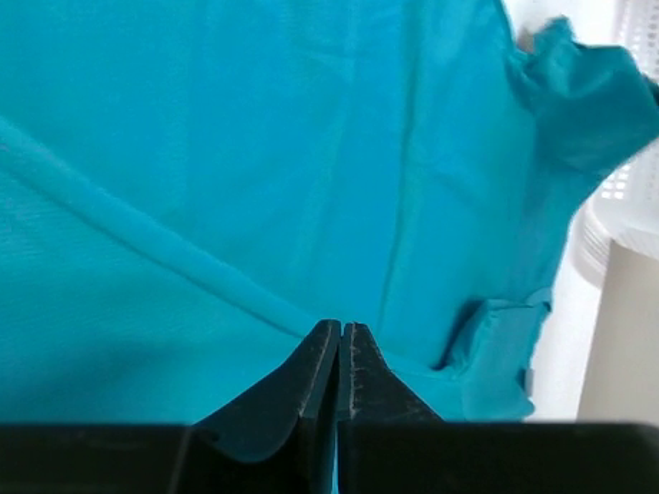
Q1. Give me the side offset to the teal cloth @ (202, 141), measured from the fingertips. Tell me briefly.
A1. 4.8 cm to the left, roughly.

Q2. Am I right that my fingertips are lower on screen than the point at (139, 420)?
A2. No.

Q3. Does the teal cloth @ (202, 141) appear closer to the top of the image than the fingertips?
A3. Yes.

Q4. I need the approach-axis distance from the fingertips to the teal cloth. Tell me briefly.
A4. About 7.0 cm.

